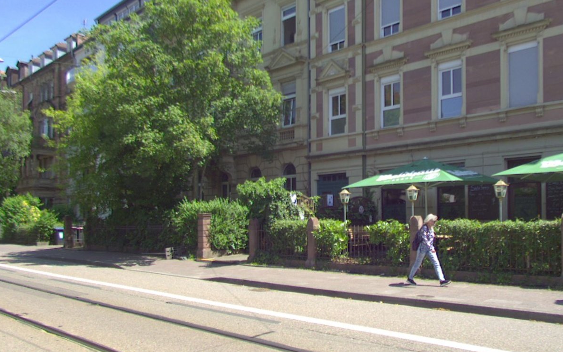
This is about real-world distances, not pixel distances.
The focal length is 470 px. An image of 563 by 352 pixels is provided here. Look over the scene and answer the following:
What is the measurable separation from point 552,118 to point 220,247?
12371mm

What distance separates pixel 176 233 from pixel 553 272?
45.6 feet

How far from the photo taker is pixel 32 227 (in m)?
30.6

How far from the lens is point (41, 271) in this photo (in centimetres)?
1381

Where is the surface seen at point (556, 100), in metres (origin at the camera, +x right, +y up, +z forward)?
(8.80, 2.35, 14.87)

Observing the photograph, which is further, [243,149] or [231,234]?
[243,149]

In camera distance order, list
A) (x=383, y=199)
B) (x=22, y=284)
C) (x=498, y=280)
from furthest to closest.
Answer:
(x=383, y=199) → (x=22, y=284) → (x=498, y=280)

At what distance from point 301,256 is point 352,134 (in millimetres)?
7786

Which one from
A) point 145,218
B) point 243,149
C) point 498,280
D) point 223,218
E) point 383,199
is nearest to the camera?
point 498,280

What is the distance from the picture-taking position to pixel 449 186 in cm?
2036

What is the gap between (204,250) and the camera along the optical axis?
697 inches

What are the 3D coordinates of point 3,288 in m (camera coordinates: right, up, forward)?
(-5.80, -2.30, 10.08)

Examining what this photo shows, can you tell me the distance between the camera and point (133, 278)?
38.5ft

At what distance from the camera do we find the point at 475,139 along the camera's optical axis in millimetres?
16602

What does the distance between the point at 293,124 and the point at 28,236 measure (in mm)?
19787

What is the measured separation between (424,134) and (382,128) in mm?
1974

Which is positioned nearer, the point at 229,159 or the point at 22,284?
the point at 22,284

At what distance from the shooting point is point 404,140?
60.3ft

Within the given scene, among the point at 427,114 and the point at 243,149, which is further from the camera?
the point at 243,149

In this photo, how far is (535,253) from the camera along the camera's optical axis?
9912mm

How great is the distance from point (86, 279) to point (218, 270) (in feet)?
11.4

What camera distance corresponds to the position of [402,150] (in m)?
18.7

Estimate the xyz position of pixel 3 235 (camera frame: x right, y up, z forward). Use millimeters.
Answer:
(-19762, -4151, 34779)
